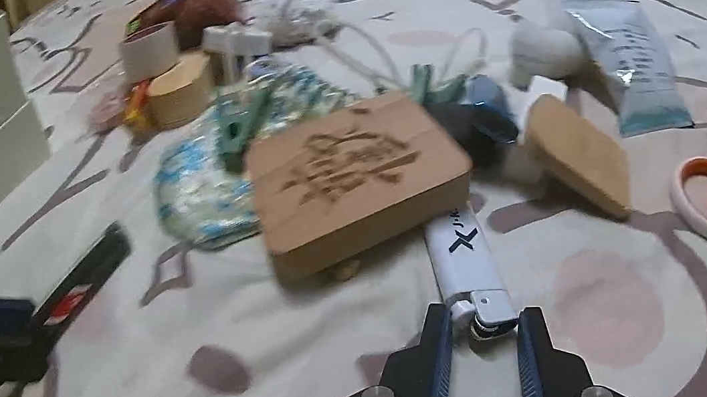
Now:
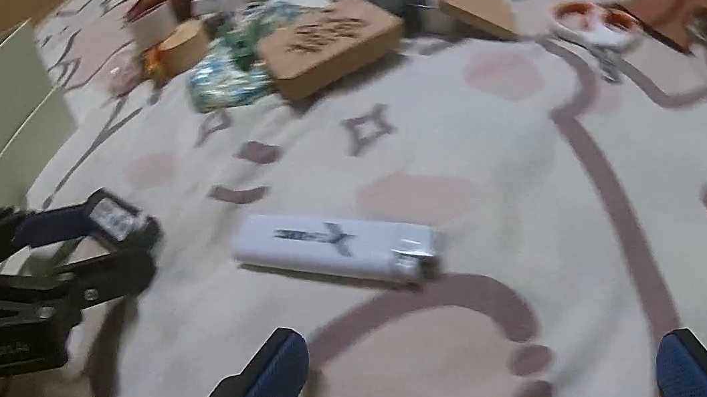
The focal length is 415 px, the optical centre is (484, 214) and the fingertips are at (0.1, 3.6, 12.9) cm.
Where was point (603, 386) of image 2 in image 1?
out of view
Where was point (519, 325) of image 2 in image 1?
out of view
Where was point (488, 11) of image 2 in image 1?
[599, 172]
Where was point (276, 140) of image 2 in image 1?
[250, 349]
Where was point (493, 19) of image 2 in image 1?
[603, 185]
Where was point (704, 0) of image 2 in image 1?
out of view
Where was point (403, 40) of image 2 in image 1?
[468, 188]
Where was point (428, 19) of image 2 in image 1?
[507, 157]
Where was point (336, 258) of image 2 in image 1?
out of view
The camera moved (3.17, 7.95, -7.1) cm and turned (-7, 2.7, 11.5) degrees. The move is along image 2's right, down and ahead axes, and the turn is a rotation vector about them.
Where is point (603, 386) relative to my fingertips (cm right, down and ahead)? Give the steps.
Same point in image 1: out of view, so can't triangulate
Depth ≈ 11.1 cm
Right of the camera ≈ 3.5 cm
Down from the camera ≈ 5.1 cm
From the fingertips = (right, down, depth) − fingertips = (3.5, 5.1, 11.1) − (0.1, 3.6, 12.9) = (3.4, 1.5, -1.8) cm
Would the fingertips close on that exact spot? maybe
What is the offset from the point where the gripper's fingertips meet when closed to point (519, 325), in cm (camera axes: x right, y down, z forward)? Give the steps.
Same point in image 1: out of view, so can't triangulate
Depth ≈ 12.4 cm
Right of the camera = (x − centre x) × depth / focal length = (519 − 484) × 12.4 / 415 = 1.0 cm
Down from the camera = (y − centre y) × depth / focal length = (325 − 214) × 12.4 / 415 = 3.3 cm
From the fingertips = (right, down, depth) − fingertips = (1.0, 3.3, 12.4) − (0.1, 3.6, 12.9) = (0.9, -0.3, -0.5) cm
Would the fingertips close on that exact spot? yes
